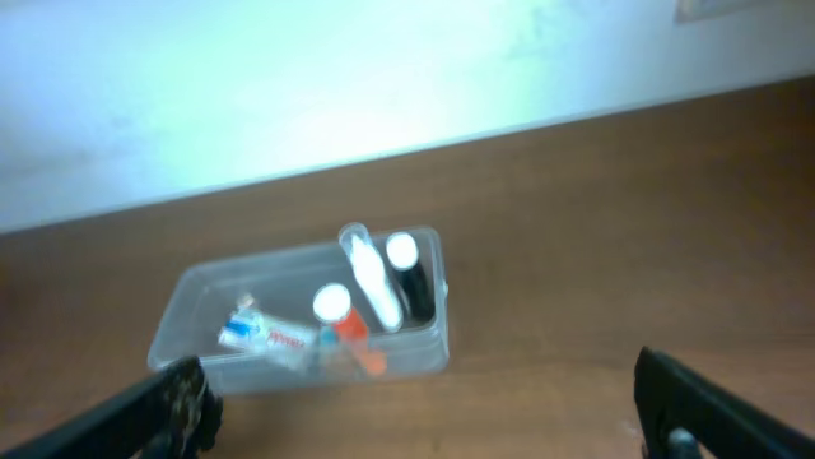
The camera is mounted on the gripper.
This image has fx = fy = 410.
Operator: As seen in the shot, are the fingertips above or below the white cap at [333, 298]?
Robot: In the shot, the fingertips are below the white cap at [333, 298].
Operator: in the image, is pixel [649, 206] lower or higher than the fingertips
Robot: Pixel [649, 206] is higher in the image.
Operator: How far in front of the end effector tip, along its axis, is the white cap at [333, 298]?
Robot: The approach-axis offset between the TCP and the white cap at [333, 298] is 24.1 centimeters.
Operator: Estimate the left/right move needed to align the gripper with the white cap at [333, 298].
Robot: To line the gripper up with the white cap at [333, 298], it needs to move 6.6 centimeters left.
